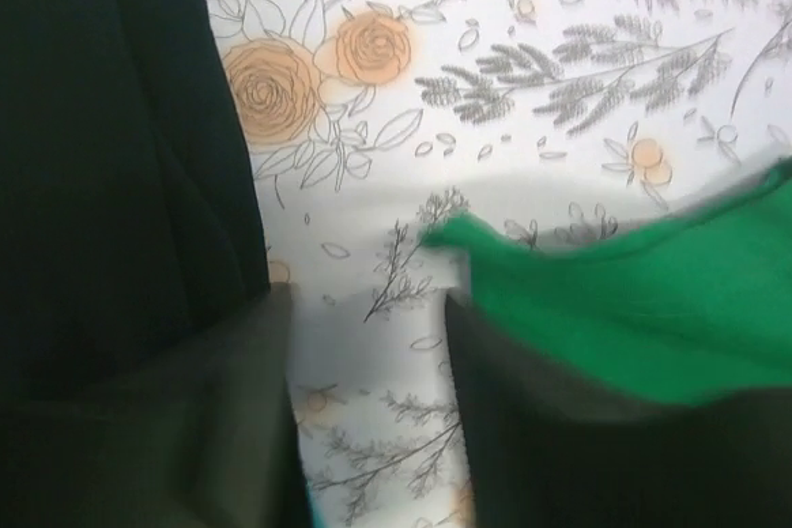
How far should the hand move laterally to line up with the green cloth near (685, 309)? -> 4 inches right.
